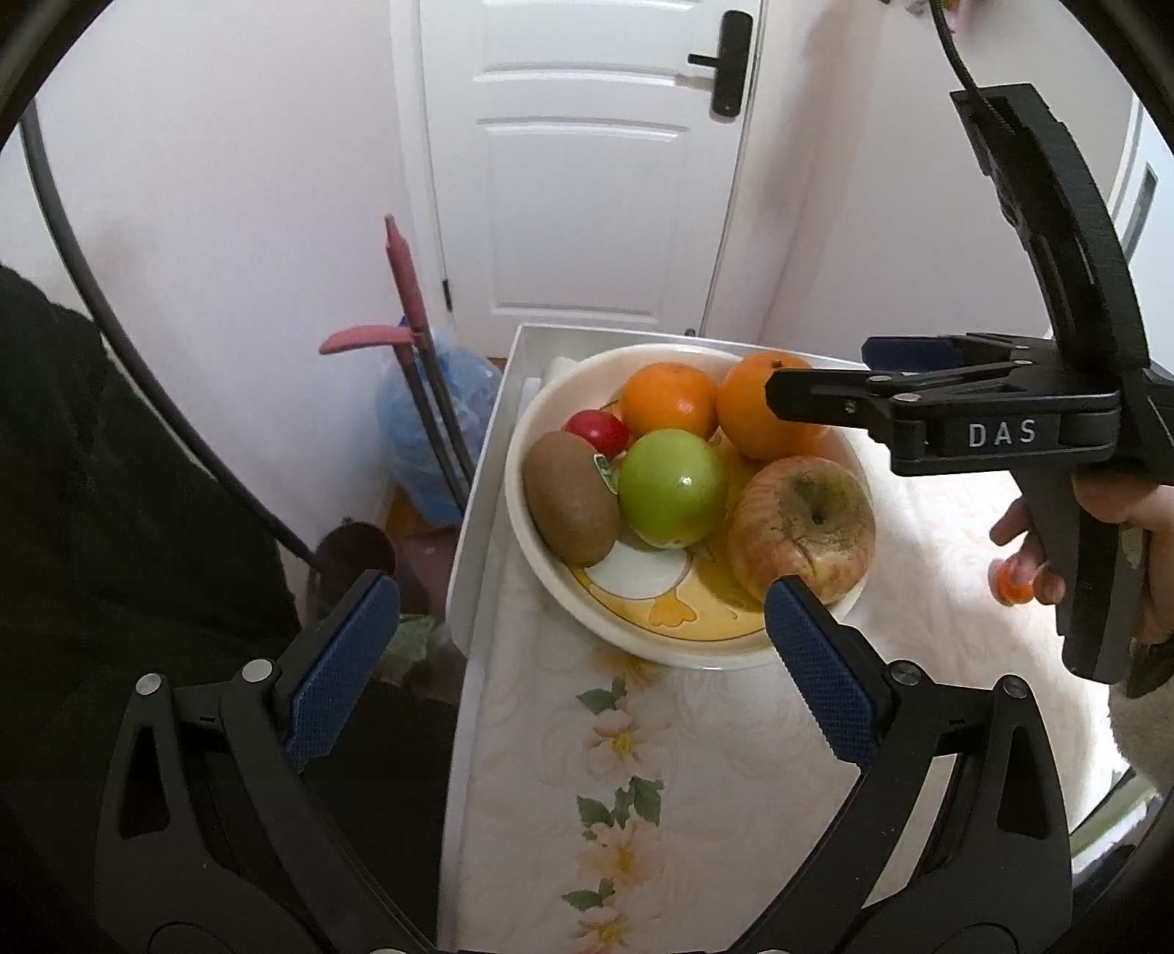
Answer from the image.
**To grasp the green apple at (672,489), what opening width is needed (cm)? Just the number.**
5.1

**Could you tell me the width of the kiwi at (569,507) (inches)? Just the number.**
1.4

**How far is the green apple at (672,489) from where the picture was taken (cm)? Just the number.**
19.1

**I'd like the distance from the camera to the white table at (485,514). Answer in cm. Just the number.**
20.9

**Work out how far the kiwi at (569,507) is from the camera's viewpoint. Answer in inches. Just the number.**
7.6

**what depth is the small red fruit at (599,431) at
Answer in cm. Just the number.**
23.6

